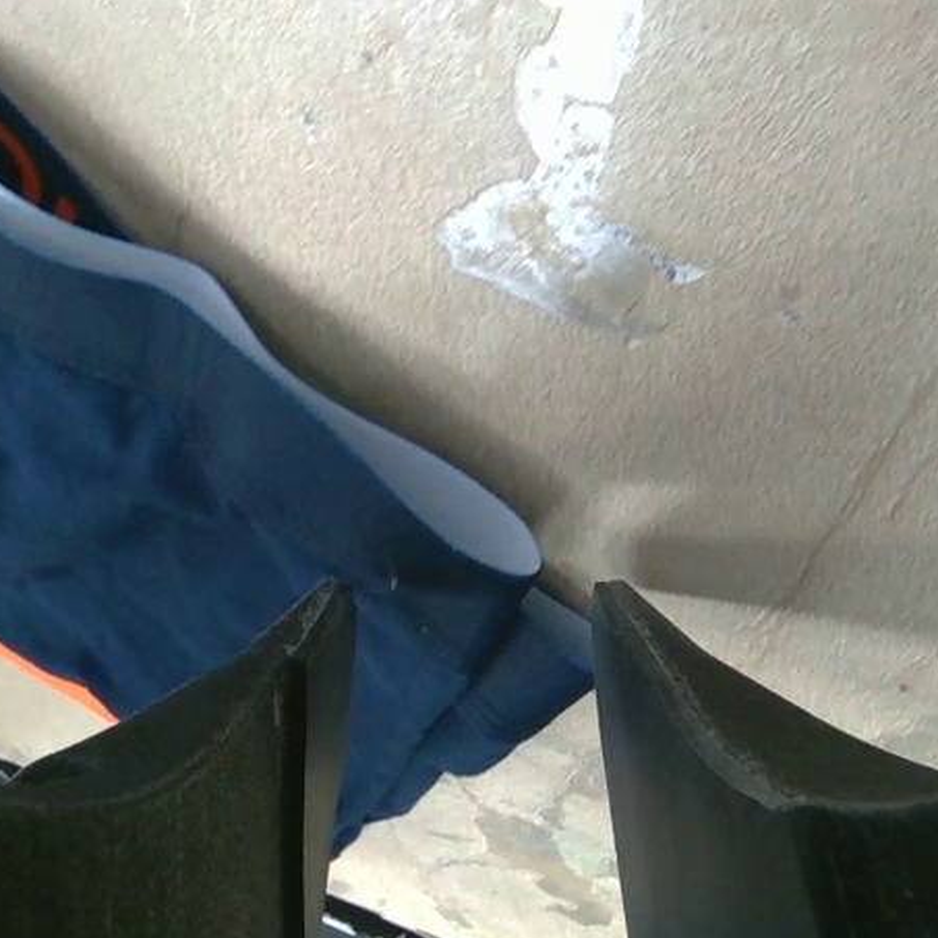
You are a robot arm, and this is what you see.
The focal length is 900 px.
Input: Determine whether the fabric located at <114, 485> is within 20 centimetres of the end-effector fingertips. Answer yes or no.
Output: yes
